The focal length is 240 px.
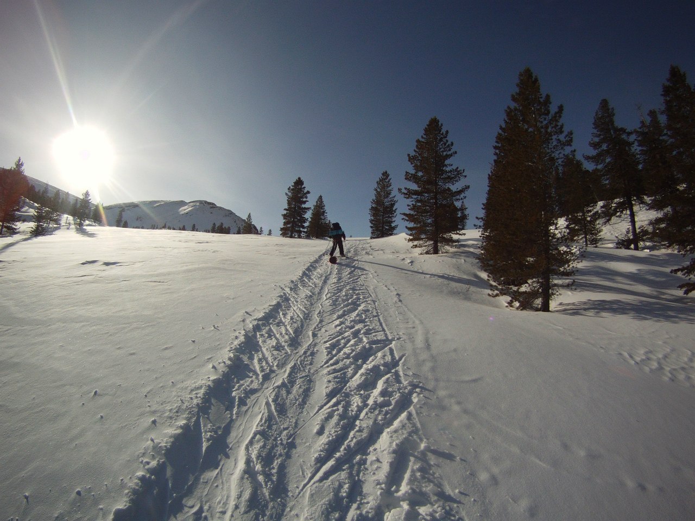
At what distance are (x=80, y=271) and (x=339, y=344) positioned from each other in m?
8.33

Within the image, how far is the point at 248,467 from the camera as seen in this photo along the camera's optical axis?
8.13 ft

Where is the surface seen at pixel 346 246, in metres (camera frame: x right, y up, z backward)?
(-0.07, 1.11, -19.48)

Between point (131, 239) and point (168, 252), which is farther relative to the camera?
point (131, 239)

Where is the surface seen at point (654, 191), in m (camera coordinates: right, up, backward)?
(15.62, 3.50, -12.44)

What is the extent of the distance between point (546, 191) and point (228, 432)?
36.1 ft

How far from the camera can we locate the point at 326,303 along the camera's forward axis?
724 cm

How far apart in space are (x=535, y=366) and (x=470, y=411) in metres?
1.97

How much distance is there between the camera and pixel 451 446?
2.86m

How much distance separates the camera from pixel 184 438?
262cm

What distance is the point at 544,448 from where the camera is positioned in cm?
288

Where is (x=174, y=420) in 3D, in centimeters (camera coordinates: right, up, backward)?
(-196, -181, -276)

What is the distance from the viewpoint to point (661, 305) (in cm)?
734

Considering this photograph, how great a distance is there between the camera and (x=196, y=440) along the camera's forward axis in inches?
105

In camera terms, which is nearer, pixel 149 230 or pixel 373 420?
pixel 373 420

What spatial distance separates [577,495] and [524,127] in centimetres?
1085

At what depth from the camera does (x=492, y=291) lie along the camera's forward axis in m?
11.4

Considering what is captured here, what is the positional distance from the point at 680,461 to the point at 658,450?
18cm

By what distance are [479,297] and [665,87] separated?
41.7ft

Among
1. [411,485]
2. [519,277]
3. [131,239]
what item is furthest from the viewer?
[131,239]

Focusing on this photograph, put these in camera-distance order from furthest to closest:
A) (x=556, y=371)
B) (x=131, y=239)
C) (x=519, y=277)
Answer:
(x=131, y=239) > (x=519, y=277) > (x=556, y=371)

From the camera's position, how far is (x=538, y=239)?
8539 mm

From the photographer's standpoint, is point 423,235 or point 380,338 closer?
point 380,338
